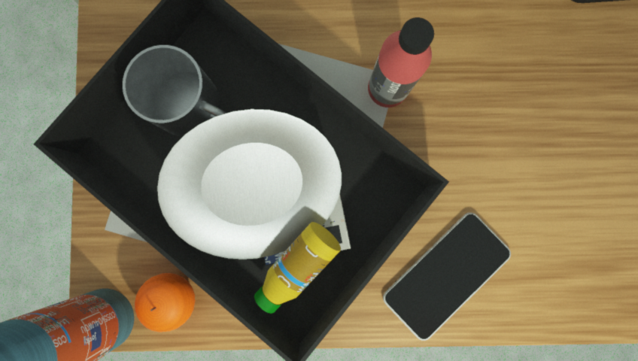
the phone near [446, 276] depth estimate (m):
0.506
dist the phone near [446, 276] to the mug near [170, 89] (m):
0.421
the bottle near [297, 267] z distance from camera (m):
0.429
the mug near [170, 89] depth value (m):
0.527
